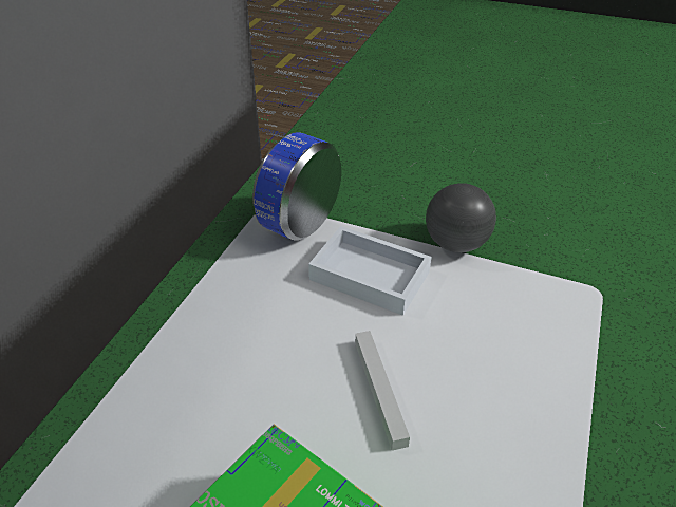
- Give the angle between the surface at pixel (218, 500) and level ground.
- 0 degrees
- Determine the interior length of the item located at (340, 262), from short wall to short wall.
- 73 mm
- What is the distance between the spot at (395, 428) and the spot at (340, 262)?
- 160 mm
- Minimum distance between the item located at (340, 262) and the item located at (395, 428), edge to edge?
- 34 mm
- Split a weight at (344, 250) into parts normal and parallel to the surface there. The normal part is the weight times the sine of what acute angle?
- 89 degrees
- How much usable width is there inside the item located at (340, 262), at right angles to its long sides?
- 45 mm
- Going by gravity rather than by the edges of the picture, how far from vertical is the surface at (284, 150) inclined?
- 74 degrees
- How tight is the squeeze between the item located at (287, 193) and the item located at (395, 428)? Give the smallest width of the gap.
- 107 mm
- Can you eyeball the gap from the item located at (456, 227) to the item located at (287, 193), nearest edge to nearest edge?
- 79 mm
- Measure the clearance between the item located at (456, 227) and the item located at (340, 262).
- 17 mm
